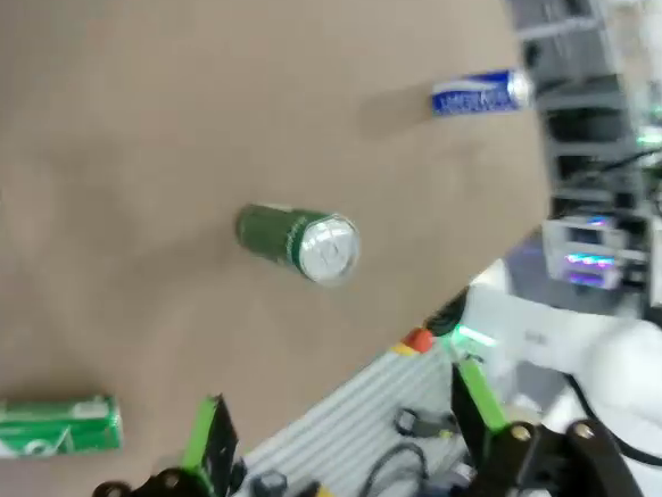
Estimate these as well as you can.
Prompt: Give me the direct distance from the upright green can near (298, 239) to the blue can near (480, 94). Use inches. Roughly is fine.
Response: 13 in.

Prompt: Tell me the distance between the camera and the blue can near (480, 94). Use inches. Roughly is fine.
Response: 18 in.

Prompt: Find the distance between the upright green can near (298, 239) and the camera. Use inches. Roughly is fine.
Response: 12 in.

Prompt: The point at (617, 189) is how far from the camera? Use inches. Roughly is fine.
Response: 81 in.

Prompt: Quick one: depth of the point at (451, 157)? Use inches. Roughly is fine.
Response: 23 in.

